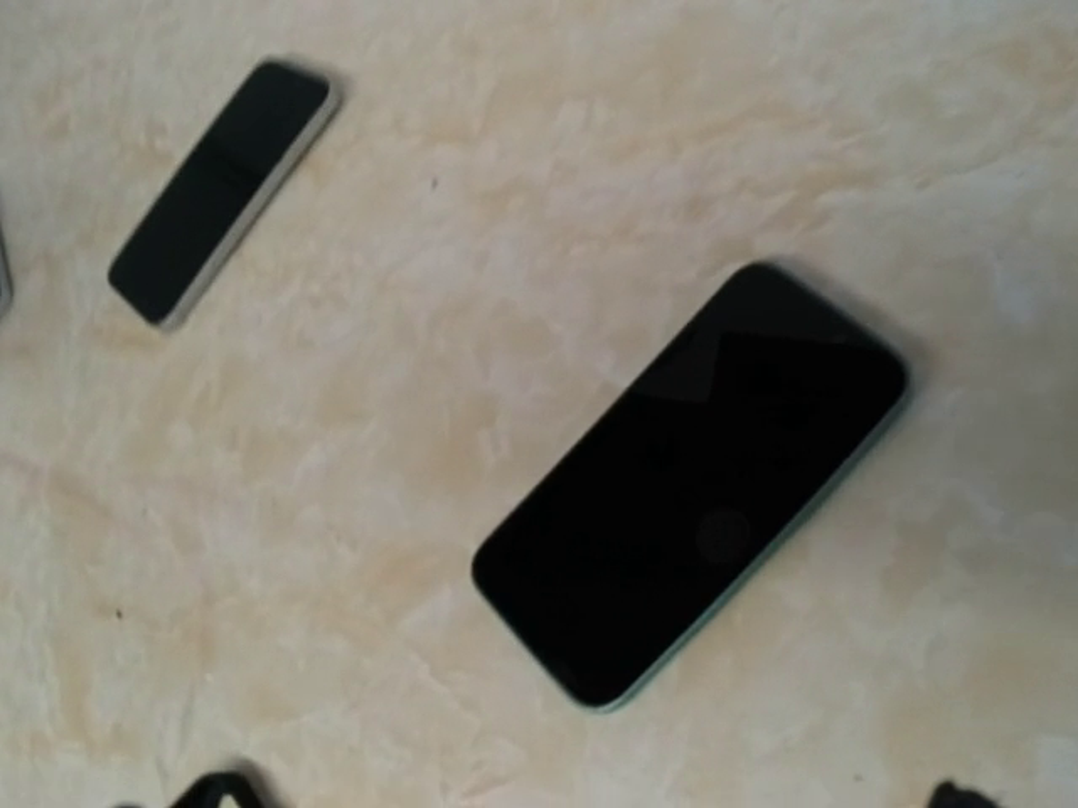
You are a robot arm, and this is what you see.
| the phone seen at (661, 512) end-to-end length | 6 in |
